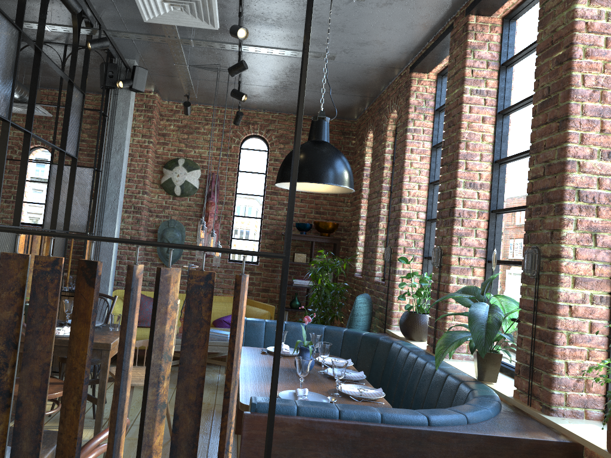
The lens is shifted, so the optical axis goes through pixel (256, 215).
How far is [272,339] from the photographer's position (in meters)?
4.46

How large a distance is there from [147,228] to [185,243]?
545 millimetres

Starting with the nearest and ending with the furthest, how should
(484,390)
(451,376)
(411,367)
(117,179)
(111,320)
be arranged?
(484,390)
(451,376)
(411,367)
(111,320)
(117,179)

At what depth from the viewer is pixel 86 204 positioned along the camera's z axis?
529 cm

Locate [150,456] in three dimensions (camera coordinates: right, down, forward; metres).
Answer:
(-0.22, 0.51, 1.12)

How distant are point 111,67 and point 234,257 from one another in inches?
118

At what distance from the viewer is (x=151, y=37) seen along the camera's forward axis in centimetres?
497

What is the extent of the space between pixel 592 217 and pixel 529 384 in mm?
832

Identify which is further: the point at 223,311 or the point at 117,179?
the point at 223,311

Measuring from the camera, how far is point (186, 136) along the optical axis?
7135 millimetres

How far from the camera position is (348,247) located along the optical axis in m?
6.96

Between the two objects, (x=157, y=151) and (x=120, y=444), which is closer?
(x=120, y=444)

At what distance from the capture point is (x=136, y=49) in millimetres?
5321

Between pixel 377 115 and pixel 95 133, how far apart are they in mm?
3728

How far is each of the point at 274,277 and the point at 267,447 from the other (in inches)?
235

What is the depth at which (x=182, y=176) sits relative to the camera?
6960 mm

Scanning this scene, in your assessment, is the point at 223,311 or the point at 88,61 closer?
the point at 88,61

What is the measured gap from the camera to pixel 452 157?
3.71 meters

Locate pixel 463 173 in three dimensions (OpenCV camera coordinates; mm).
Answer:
(1427, -290, 3614)

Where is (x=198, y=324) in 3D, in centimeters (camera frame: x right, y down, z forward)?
(-12, 24, 114)

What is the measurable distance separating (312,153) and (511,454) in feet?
6.23

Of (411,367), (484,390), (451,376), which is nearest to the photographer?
(484,390)

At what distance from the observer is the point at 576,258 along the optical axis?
2.37 metres
